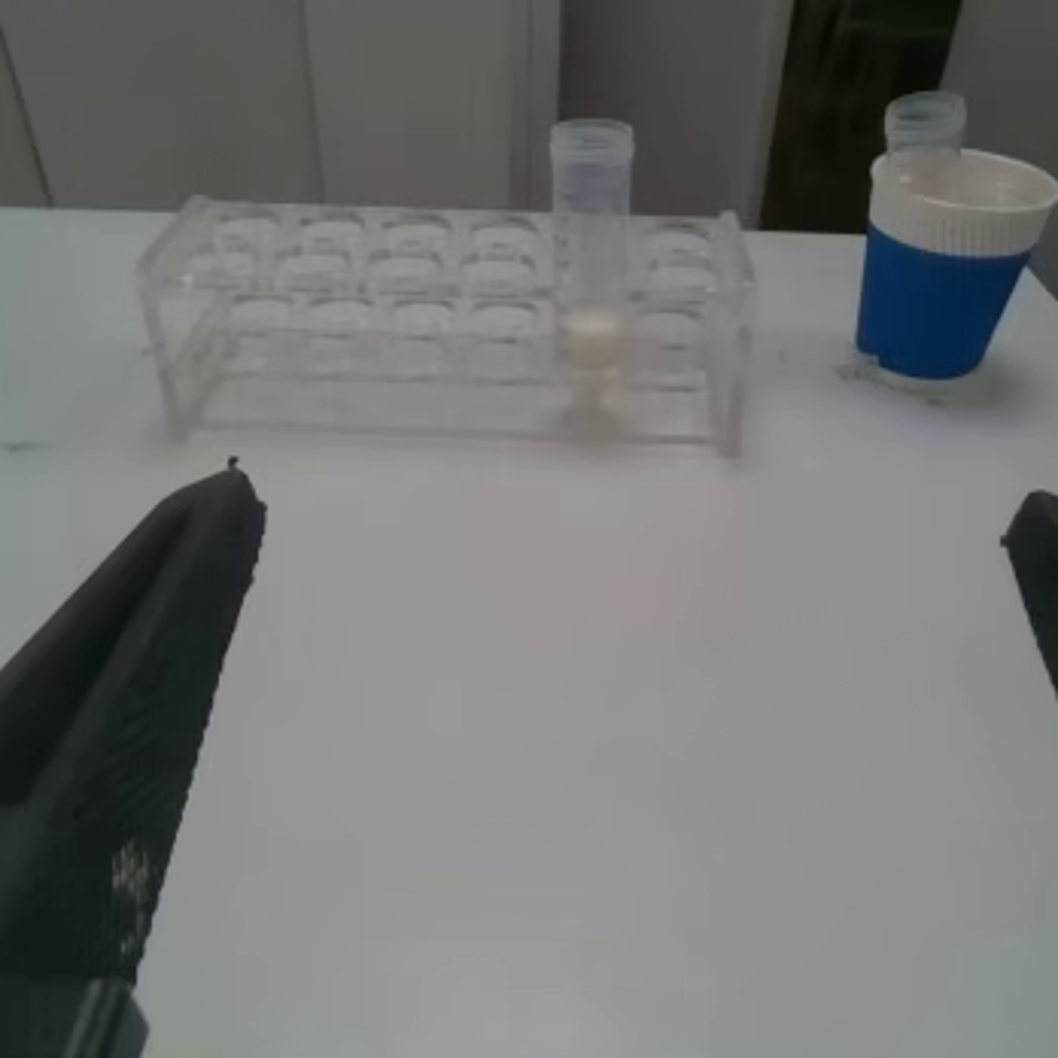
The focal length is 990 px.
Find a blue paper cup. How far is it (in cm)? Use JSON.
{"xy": [947, 253], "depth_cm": 40.7}
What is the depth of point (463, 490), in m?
0.387
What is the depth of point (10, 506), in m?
0.376
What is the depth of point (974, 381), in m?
0.461
